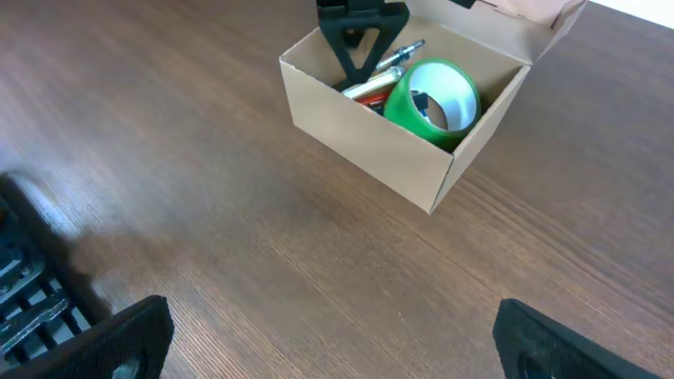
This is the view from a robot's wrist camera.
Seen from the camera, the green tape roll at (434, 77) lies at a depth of 14.5 inches.
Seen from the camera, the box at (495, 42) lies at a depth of 13.1 inches.
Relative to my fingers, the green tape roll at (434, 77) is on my right.
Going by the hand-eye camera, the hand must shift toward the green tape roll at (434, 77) up.
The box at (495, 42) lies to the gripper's right.
